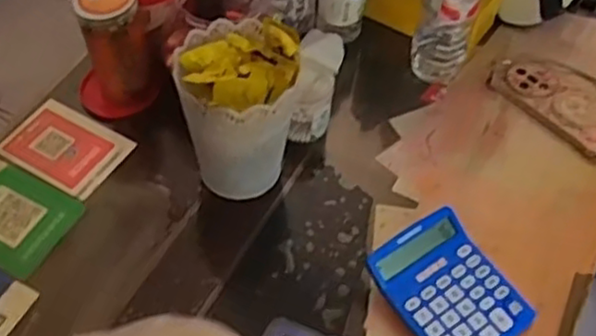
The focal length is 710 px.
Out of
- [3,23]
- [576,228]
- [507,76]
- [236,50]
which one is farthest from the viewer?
[3,23]

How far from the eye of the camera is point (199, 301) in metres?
0.730

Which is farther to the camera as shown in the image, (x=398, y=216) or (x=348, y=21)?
(x=348, y=21)

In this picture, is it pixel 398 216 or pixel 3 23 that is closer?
pixel 398 216

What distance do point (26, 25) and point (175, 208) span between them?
156.2cm

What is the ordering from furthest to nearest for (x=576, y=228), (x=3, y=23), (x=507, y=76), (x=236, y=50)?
(x=3, y=23)
(x=507, y=76)
(x=576, y=228)
(x=236, y=50)

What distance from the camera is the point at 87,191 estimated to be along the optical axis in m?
0.824

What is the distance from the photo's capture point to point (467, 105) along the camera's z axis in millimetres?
910

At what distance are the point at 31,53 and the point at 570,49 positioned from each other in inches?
62.54

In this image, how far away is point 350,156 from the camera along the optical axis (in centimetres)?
86.5

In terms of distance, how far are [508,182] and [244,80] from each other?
35.2cm

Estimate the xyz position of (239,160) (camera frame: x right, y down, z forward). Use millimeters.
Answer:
(-62, -8, 741)

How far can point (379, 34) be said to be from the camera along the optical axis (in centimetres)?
101.9

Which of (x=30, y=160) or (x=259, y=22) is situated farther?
(x=30, y=160)

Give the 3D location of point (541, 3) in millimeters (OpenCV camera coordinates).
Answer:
(321, -217, 978)

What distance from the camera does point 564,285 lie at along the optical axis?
2.547 feet

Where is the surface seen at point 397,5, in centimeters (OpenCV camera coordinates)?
(13.1, -21.5, 96.0)

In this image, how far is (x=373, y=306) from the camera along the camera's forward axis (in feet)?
2.443

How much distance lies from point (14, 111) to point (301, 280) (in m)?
1.464

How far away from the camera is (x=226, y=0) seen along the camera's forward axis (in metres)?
0.924

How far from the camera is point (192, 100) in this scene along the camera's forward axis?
2.265ft

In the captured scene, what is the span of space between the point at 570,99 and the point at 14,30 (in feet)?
5.715

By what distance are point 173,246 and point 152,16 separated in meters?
0.310
